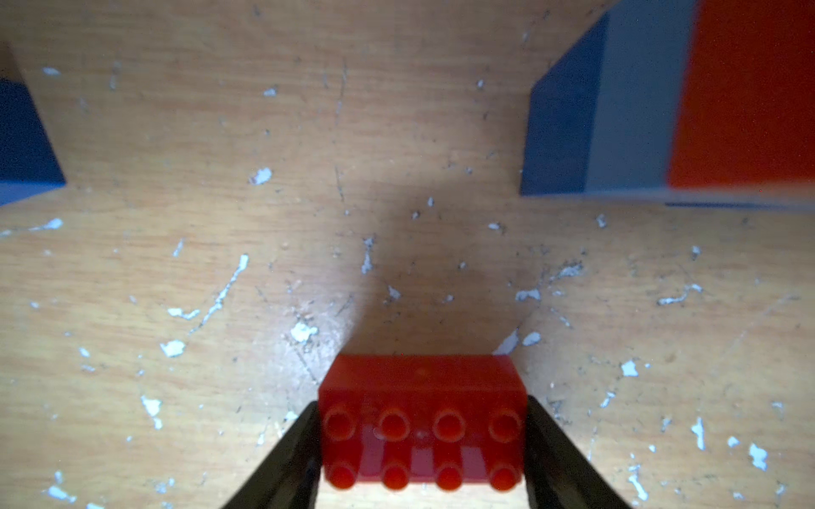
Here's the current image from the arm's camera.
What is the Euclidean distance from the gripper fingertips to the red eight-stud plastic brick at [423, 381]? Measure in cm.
The gap between the jaw tips and the red eight-stud plastic brick at [423, 381] is about 1.9 cm.
